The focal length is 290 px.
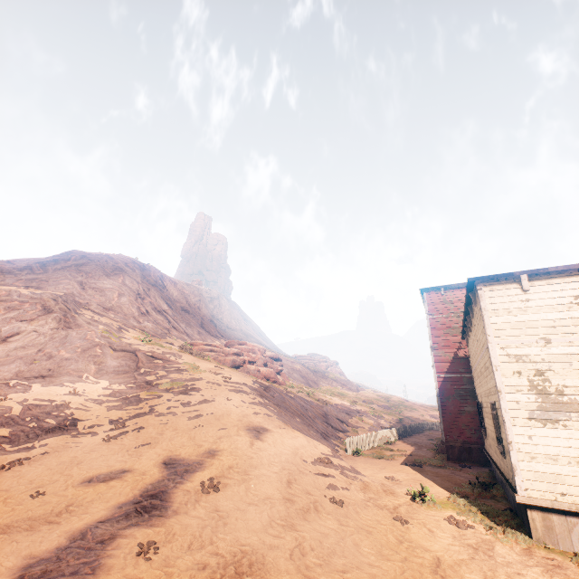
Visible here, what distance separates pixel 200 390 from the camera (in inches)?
651

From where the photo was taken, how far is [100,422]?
12.8m

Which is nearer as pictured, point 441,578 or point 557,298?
point 441,578

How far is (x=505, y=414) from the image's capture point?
823 centimetres

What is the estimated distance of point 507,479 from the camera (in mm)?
9148

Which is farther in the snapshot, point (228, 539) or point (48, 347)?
point (48, 347)

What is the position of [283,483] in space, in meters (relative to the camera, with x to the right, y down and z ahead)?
(-0.18, 5.86, 8.74)

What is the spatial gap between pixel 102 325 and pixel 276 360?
22275 mm

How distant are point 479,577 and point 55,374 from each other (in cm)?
2012

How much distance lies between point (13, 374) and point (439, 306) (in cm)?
2670

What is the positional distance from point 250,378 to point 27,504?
15.3 meters

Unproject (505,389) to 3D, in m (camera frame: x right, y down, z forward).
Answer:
(6.29, 2.91, 8.44)

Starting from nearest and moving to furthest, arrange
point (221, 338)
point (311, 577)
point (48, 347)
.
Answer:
point (311, 577) → point (48, 347) → point (221, 338)

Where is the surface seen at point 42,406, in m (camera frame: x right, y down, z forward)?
(-11.08, 5.27, 13.02)

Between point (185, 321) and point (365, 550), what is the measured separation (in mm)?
44401

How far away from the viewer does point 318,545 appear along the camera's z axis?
6.18 meters

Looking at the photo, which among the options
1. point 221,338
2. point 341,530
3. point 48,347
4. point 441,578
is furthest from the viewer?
point 221,338

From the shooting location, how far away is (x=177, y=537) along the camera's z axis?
5996 mm

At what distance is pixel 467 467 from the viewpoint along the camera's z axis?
52.5 ft

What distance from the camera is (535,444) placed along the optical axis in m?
7.77

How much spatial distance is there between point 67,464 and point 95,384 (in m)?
7.72

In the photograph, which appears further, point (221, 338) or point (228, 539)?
point (221, 338)

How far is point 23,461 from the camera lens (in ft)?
32.5
